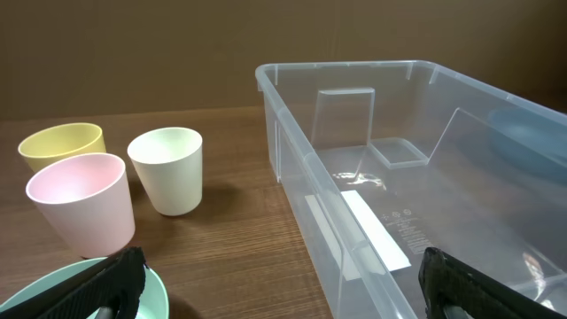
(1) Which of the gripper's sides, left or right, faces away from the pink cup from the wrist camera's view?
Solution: Right
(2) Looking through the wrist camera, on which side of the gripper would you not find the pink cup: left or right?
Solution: Right
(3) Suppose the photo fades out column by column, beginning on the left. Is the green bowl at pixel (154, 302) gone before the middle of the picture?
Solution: Yes
